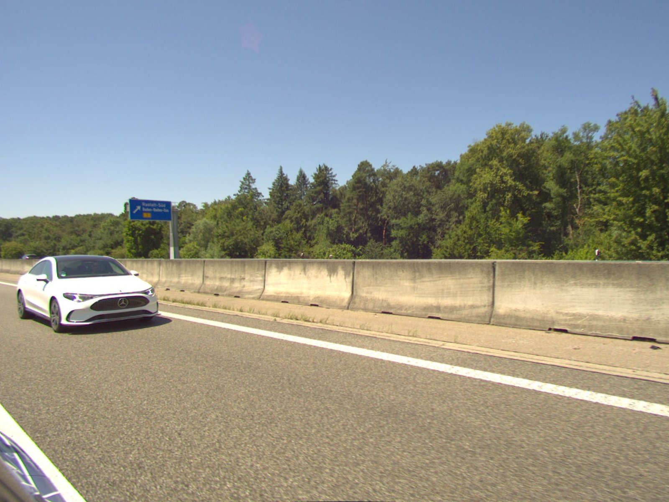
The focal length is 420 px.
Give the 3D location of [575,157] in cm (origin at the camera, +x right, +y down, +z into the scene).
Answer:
(3209, -1213, 5433)

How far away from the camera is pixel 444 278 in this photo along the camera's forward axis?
27.9 feet

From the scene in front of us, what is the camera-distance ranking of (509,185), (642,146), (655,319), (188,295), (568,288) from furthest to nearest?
(509,185) → (642,146) → (188,295) → (568,288) → (655,319)

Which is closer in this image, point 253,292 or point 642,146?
point 253,292

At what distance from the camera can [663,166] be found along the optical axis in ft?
72.5

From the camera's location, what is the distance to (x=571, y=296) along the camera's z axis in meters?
6.90

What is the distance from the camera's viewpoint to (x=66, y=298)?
1109 cm

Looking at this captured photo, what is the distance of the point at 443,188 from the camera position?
3082 inches

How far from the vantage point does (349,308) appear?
9964mm

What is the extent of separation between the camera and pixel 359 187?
7307cm

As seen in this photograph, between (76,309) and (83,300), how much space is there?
80 centimetres

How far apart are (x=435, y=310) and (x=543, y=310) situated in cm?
208

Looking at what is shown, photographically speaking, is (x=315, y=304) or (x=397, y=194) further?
(x=397, y=194)

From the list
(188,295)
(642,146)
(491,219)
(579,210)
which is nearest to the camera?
(188,295)

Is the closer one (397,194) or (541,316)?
(541,316)

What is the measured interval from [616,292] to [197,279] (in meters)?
12.8

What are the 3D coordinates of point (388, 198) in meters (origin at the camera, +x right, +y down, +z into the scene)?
(9.97, -9.35, 76.01)

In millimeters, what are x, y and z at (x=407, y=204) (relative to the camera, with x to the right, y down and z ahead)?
(12614, -7804, 71331)

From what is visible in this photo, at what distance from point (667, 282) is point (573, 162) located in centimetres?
5802

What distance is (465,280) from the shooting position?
26.8 ft

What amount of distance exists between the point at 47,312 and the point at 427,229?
68879mm

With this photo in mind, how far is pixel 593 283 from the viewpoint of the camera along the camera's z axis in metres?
6.68

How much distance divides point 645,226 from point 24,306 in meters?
28.5
